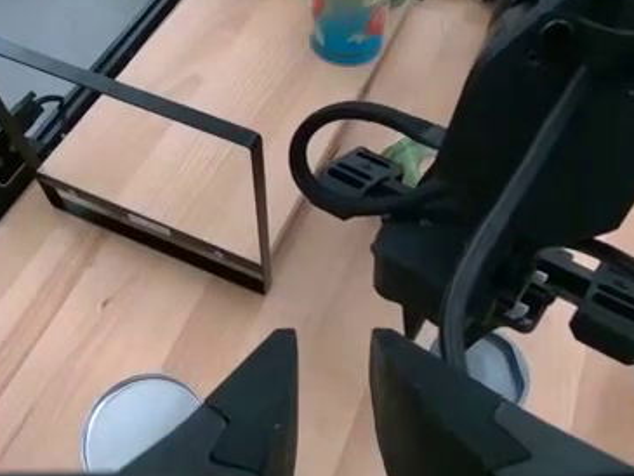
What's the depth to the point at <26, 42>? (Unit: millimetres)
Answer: 1706 mm
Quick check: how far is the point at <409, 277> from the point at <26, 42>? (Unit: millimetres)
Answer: 1856 mm
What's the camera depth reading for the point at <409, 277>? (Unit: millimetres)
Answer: 225 mm
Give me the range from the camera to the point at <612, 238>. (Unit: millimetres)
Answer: 481 mm
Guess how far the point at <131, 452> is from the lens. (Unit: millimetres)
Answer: 277 mm
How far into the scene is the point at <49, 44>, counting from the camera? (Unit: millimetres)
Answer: 1706 mm
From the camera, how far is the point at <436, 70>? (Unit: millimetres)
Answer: 573 mm
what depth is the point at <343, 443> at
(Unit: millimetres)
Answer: 377 mm
